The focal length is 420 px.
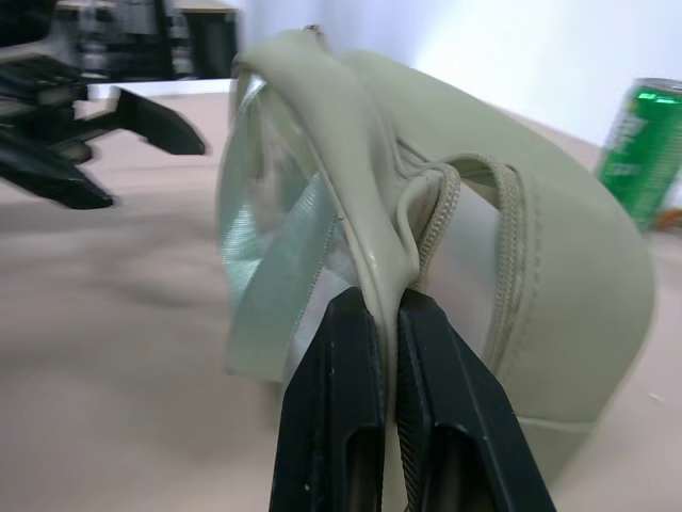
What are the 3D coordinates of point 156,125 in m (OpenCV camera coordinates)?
(-0.122, -0.089, 0.284)

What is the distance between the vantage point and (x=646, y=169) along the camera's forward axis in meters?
0.297

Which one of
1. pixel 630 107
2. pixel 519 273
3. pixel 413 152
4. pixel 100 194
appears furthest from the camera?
pixel 630 107

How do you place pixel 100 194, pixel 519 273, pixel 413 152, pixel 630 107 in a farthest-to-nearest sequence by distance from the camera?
pixel 630 107, pixel 100 194, pixel 413 152, pixel 519 273

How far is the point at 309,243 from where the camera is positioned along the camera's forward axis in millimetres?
117

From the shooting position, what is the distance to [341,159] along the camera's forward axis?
0.101 m

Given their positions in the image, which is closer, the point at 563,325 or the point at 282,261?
the point at 563,325

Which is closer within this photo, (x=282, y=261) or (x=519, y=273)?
(x=519, y=273)

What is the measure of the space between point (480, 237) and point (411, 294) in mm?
28

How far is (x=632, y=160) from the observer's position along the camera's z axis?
0.981 ft

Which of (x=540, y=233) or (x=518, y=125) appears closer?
(x=540, y=233)

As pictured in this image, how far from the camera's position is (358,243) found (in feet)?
0.285

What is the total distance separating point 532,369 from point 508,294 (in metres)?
0.021

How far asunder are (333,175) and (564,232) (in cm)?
5.7

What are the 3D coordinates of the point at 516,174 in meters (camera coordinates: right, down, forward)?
(0.045, -0.021, 0.105)

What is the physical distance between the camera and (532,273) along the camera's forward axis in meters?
0.097

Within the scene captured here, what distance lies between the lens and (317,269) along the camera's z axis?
113 mm

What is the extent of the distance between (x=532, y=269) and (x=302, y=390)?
0.062m

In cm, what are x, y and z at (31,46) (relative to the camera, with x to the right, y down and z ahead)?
(-16.2, -11.2, 22.2)

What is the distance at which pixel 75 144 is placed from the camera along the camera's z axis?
10.04 inches

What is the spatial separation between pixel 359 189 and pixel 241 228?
12.5cm

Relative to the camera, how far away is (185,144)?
29.3 centimetres

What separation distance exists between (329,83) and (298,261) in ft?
0.173
